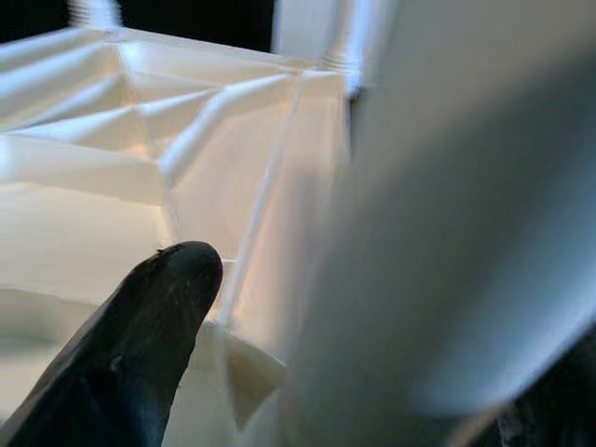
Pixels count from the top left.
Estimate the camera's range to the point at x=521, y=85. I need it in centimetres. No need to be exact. That's 6cm.
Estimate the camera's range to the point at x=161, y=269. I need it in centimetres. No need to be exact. That's 8cm.
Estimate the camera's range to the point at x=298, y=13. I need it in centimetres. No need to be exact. That's 52cm.
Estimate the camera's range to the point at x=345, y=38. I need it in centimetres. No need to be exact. That's 43cm.
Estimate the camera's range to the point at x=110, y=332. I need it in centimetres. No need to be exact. That's 6cm.
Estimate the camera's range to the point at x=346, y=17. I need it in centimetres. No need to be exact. That's 42cm.
